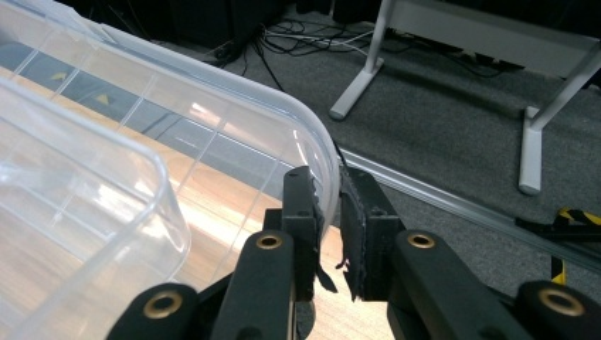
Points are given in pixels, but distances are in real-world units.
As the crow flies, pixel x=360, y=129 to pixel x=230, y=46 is 0.7 meters.
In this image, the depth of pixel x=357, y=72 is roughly 1.5 meters.
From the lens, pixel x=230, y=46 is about 1.4 meters away.
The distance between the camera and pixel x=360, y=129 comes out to 1.3 meters.
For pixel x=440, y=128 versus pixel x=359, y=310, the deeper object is pixel x=440, y=128.
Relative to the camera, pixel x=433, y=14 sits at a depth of 1.2 meters.
